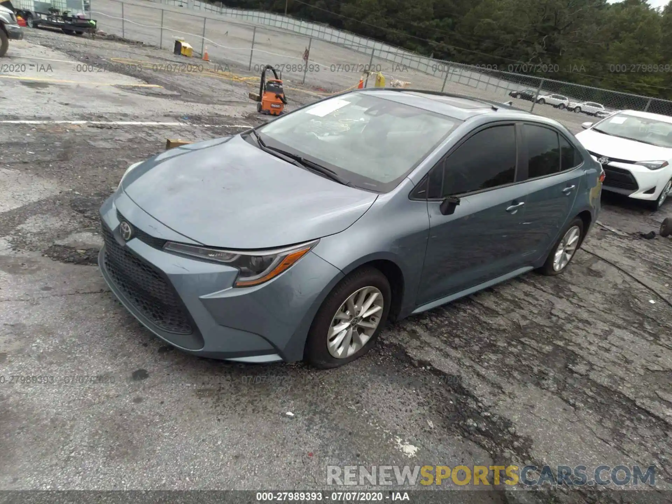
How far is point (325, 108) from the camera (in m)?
4.332
